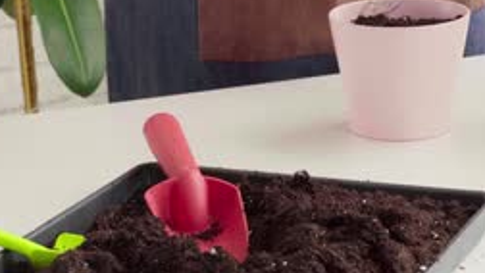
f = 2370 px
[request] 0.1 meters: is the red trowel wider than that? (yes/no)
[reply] No.
